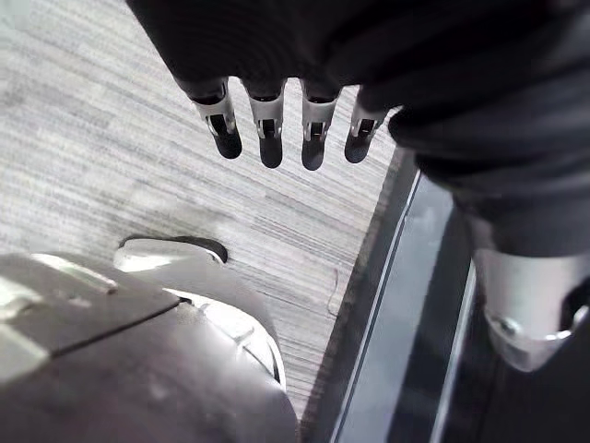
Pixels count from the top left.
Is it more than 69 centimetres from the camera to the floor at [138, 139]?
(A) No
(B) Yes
A
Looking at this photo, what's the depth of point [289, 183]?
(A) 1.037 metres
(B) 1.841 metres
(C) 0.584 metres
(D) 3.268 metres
C
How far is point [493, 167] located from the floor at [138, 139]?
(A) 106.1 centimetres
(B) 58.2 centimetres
B
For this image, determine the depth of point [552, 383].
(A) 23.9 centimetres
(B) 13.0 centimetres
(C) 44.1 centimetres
C
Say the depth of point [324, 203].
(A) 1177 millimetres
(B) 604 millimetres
B
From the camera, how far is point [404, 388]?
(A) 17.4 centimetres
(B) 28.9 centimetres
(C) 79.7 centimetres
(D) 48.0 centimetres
D
